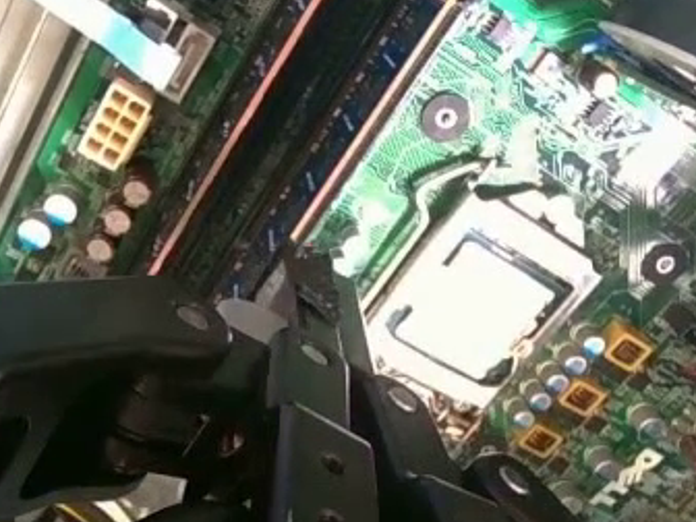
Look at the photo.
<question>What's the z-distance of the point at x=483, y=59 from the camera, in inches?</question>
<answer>roughly 7.9 in</answer>
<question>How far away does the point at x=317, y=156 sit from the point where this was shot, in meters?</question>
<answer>roughly 0.184 m</answer>
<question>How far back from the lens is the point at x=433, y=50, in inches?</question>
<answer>roughly 7.0 in</answer>
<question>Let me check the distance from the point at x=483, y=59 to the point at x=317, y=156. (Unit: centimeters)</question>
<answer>roughly 4.8 cm</answer>
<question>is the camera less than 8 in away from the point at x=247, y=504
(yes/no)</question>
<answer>yes</answer>
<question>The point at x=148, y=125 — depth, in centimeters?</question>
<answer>roughly 19.2 cm</answer>
